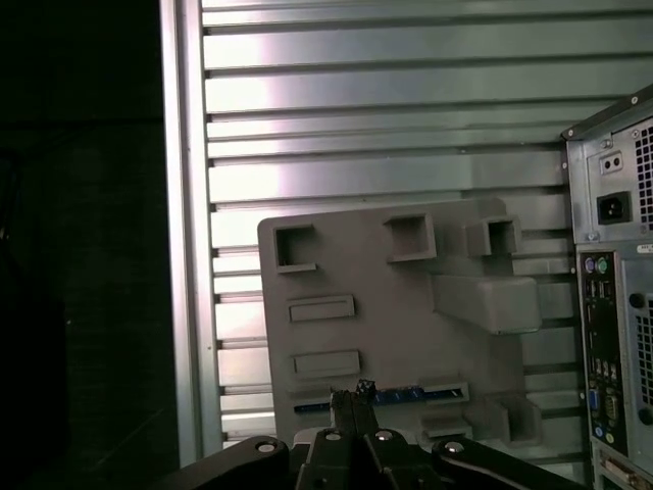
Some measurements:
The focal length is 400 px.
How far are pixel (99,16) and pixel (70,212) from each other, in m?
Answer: About 0.586m, straight-line.
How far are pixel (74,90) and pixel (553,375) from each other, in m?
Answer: About 1.382m, straight-line.
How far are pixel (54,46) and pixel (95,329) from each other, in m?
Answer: About 0.842m, straight-line.
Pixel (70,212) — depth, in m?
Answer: Maybe 1.177m.
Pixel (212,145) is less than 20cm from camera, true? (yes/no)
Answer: no
